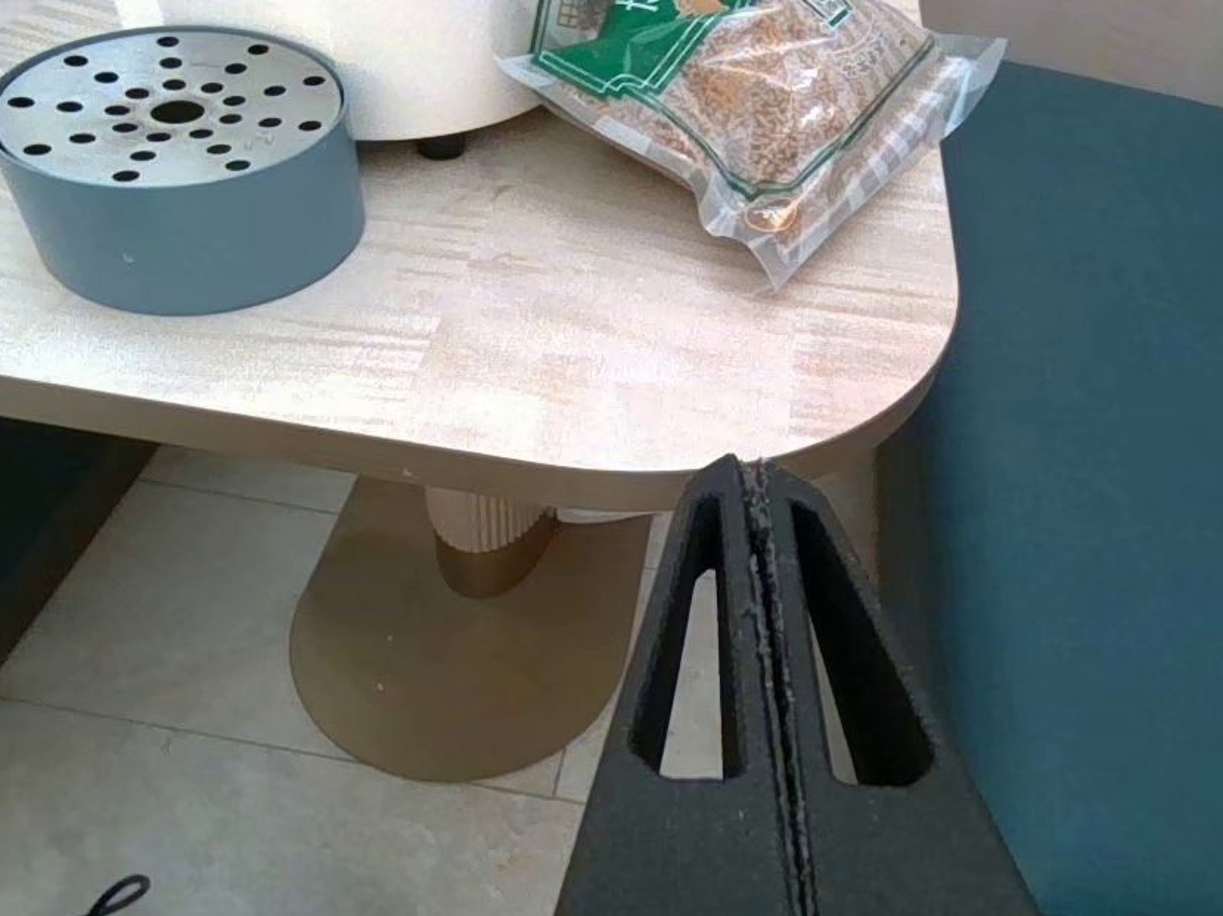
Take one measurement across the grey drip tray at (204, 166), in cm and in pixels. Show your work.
Actual size ≈ 11.0 cm
Edges: (12, 195), (353, 144)
Size in the image = sqrt((353 - 12)^2 + (195 - 144)^2) = 345 px
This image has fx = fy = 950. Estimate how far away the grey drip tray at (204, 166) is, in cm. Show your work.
Depth = focal length * actual size / size in the image = 950 * 11.0 / 345 = 30.3 cm
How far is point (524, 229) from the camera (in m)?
0.381
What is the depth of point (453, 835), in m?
0.918
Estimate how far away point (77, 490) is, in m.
1.020
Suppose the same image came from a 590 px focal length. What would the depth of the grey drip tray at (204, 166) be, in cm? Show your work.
Depth = focal length * actual size / size in the image = 590 * 11.0 / 345 = 18.8 cm
